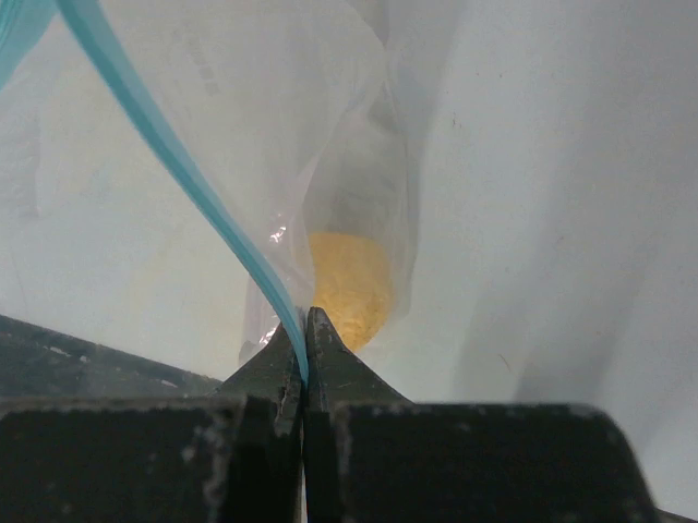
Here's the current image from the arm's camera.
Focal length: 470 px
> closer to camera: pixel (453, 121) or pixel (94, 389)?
Pixel (453, 121) is closer.
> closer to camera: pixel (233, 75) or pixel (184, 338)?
Pixel (233, 75) is closer.
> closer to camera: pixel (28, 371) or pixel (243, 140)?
Pixel (243, 140) is closer.
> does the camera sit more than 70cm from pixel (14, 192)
No
